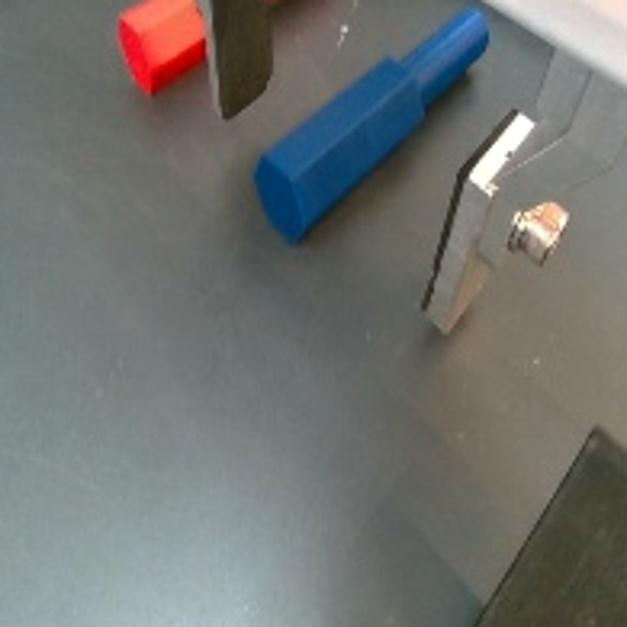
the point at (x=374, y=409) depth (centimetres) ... 12.7
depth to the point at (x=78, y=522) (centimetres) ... 11.3
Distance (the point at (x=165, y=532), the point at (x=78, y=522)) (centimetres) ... 2.0
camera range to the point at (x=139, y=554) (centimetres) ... 11.0
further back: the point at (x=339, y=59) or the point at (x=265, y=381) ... point at (x=339, y=59)
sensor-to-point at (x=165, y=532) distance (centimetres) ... 11.2
